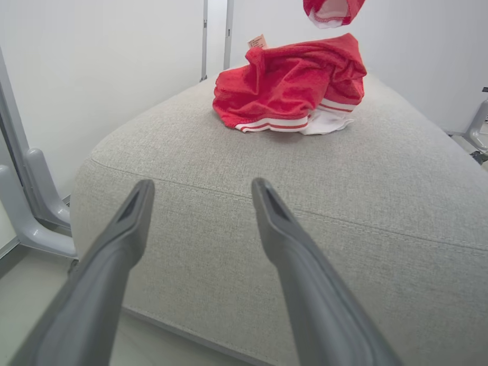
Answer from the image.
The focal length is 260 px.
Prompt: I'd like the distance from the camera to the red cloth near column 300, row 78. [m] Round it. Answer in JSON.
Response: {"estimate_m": 0.30}

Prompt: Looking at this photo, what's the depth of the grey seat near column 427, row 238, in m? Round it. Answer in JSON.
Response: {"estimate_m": 0.22}

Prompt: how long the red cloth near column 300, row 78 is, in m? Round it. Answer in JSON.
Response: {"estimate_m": 0.19}

